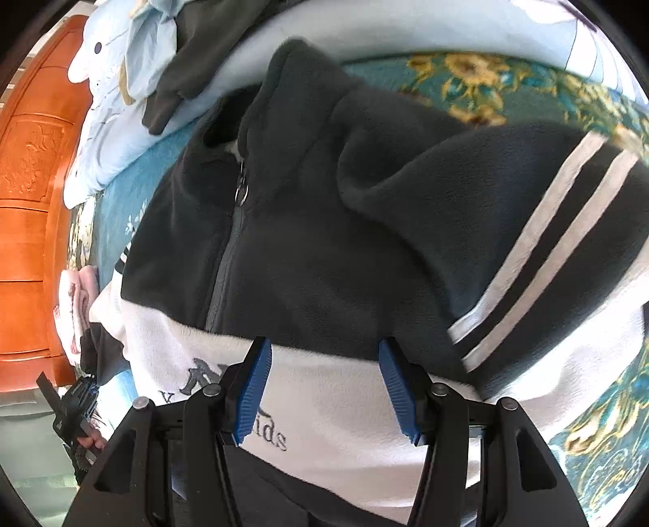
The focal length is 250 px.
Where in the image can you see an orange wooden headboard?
(29,202)

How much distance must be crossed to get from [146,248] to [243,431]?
0.169 metres

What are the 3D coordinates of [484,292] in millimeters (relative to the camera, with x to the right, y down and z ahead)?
(65, 6, 85)

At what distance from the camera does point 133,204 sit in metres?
0.256

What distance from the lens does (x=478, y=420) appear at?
6.1cm

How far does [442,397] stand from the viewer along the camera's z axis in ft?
0.226

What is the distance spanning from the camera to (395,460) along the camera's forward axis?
0.342 ft

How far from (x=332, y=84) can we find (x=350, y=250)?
89 mm

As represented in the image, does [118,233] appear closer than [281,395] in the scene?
No

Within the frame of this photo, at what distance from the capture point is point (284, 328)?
127 mm

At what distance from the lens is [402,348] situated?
0.347 ft

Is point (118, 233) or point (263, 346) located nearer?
point (263, 346)

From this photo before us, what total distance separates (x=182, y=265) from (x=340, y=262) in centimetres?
11.6

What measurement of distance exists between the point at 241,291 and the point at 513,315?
13.7 centimetres

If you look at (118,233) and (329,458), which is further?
(118,233)

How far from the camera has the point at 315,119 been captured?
11.3cm

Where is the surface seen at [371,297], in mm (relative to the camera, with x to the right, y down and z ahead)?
(22, 9, 113)

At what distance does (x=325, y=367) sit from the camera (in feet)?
0.400
